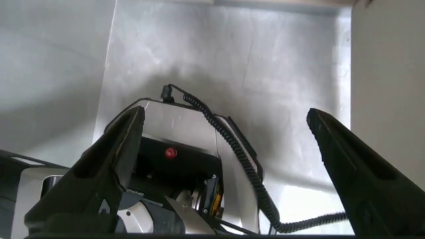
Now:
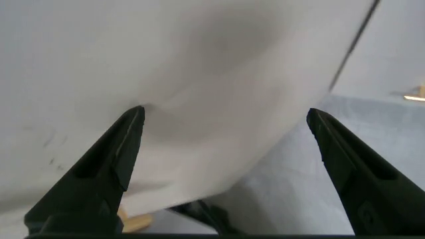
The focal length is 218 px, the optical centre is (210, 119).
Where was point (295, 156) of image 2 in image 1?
[307, 67]
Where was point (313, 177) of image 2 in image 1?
[324, 85]
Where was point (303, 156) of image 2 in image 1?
[314, 66]
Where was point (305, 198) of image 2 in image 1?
[318, 105]
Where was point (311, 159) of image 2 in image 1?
[322, 68]
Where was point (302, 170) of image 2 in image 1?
[314, 80]
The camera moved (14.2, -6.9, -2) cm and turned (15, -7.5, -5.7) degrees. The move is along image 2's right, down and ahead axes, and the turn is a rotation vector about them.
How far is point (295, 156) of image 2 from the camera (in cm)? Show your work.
Match in image 1: (307, 67)
Lens distortion: small
Corrected for the turn = (307, 67) rotated by (-15, 7.5, 5.7) degrees = (343, 135)
Shift in x = 343 - 295 = 48 px
Pixels from centre = 343 - 210 = 133 px
Depth = (focal length × move right - pixels from centre × move ahead) / shift = (218 × 14.2 - 133 × (-2)) / 48 = (3095.6 - (-266)) / 48 = 3361.6 / 48 = 70.0 cm
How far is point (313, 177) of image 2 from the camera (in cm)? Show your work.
Match in image 1: (324, 85)
Lens distortion: small
Corrected for the turn = (324, 85) rotated by (-15, 7.5, 5.7) degrees = (364, 156)
Shift in x = 364 - 313 = 51 px
Pixels from centre = 364 - 210 = 154 px
Depth = (focal length × move right - pixels from centre × move ahead) / shift = (218 × 14.2 - 154 × (-2)) / 51 = (3095.6 - (-308)) / 51 = 3403.6 / 51 = 66.7 cm
